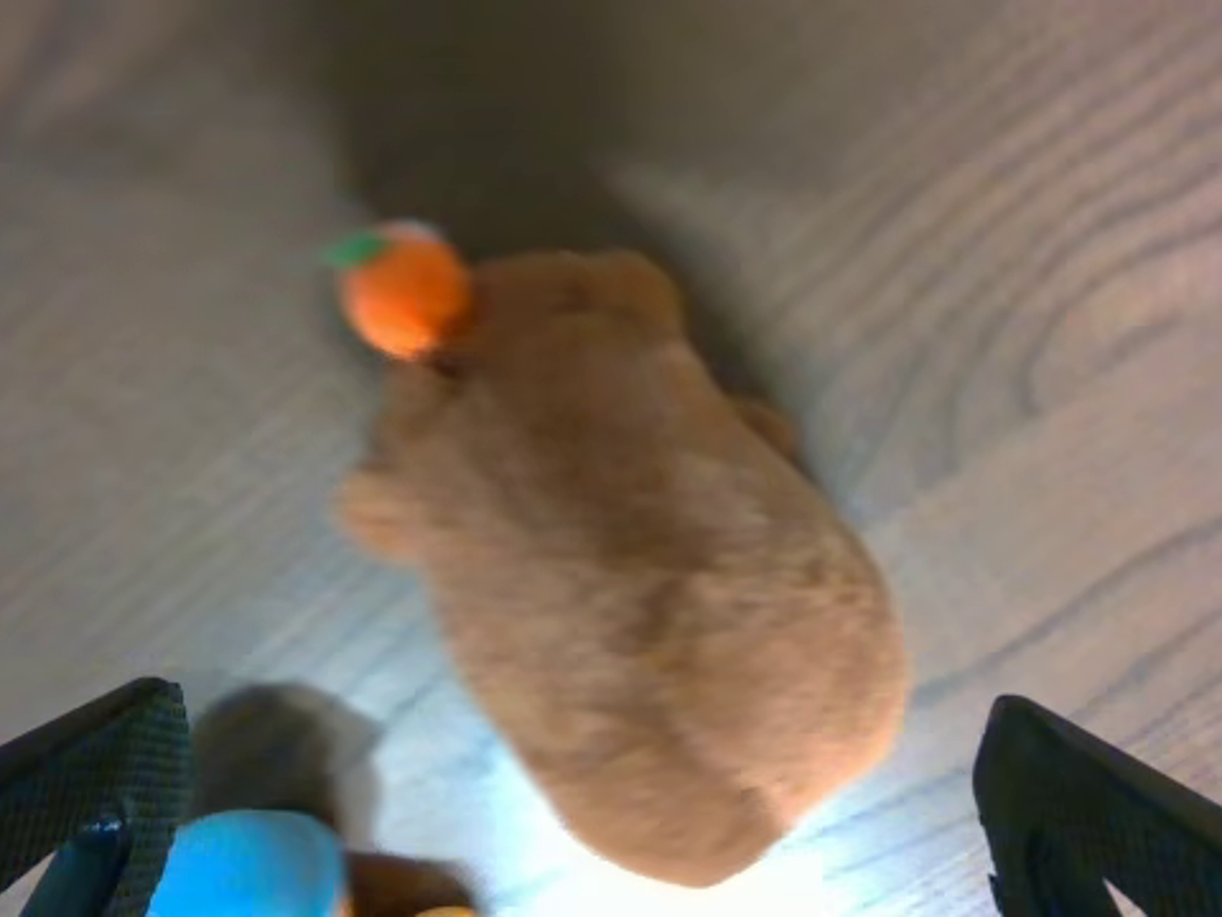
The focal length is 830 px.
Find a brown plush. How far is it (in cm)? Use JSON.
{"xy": [670, 627], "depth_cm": 11.6}
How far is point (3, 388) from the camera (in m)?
0.18
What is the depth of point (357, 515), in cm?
16.0
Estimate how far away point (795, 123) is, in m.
0.19
